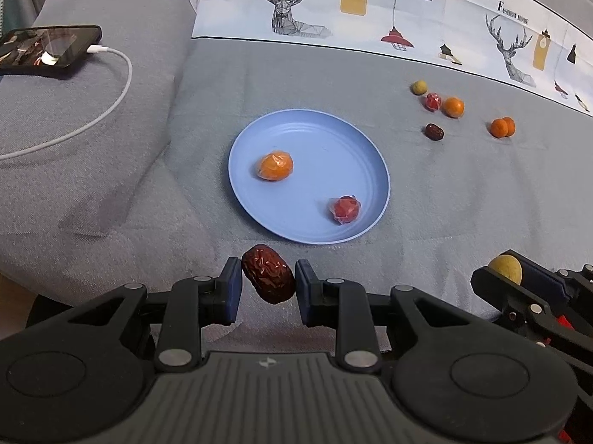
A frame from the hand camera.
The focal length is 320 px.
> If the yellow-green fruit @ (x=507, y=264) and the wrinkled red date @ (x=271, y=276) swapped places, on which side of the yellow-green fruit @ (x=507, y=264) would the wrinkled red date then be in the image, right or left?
right
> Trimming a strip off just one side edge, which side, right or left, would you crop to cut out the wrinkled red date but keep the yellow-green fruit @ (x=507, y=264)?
left
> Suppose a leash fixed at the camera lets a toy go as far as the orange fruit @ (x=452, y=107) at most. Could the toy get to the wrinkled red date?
yes
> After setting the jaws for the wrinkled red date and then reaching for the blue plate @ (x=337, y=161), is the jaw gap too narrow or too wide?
too narrow
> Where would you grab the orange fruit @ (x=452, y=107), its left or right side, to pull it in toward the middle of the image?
left
